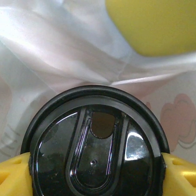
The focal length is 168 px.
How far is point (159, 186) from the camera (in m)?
0.086
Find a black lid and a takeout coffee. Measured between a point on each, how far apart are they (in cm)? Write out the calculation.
Black lid: pixel (64, 150), depth ≈ 8.5 cm
Takeout coffee: pixel (128, 171), depth ≈ 8.4 cm
Gap in the image plane ≈ 3.4 cm
Depth gap = 8.5 − 8.4 = 0.1 cm
Distance = √(gap in the image plane² + depth gap²) = √(3.4² + 0.1²) = 3.4 cm
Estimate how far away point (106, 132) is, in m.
0.089
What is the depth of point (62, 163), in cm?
8.4
